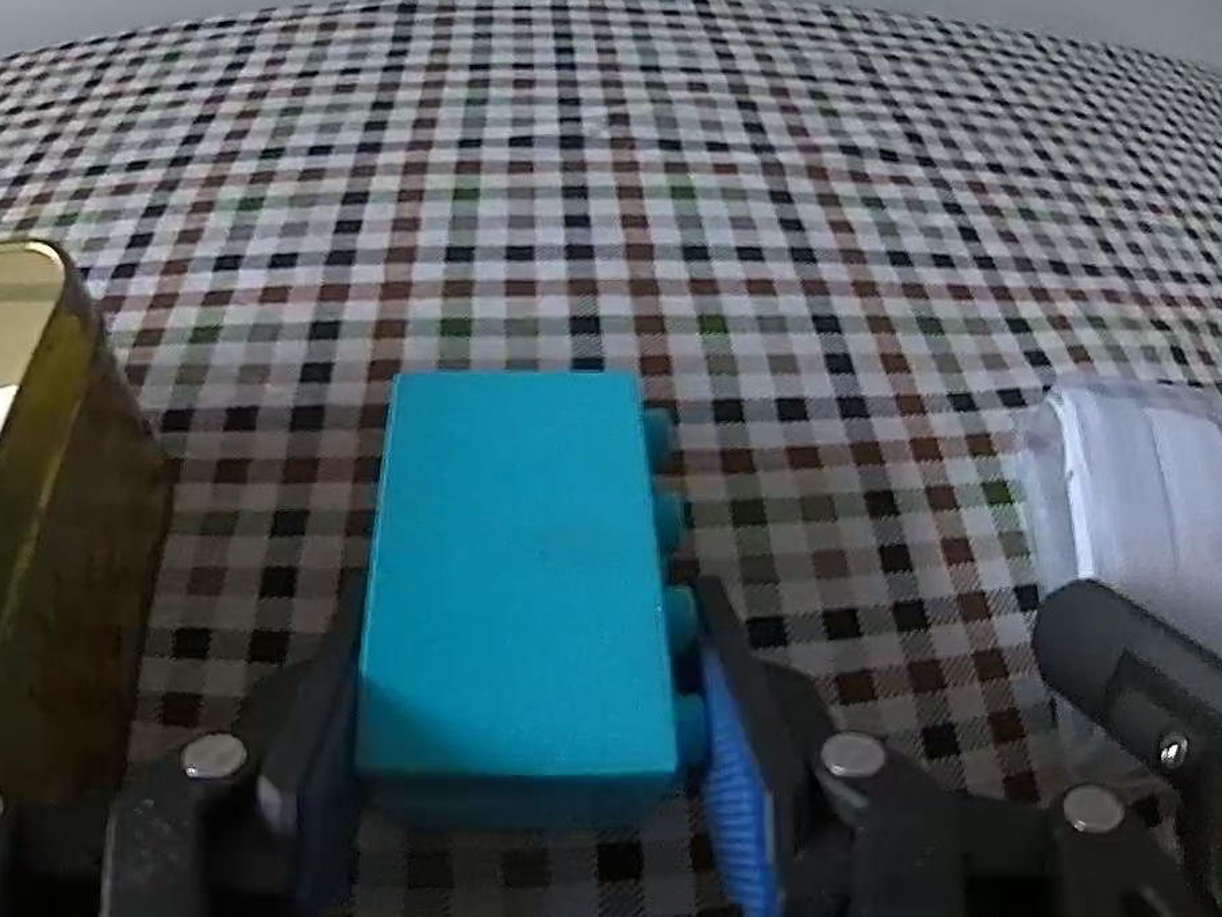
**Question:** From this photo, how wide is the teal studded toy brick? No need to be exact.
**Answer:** 41 millimeters

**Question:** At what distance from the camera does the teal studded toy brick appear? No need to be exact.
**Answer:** 98 millimeters

